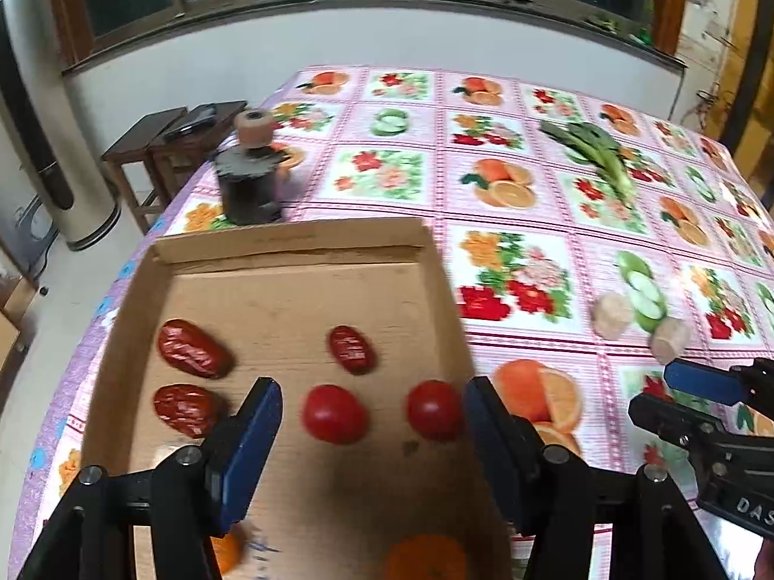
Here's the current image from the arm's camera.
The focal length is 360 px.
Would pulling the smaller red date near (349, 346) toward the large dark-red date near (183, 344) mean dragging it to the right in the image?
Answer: No.
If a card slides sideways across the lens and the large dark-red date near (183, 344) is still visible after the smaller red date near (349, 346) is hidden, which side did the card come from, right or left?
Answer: Right.
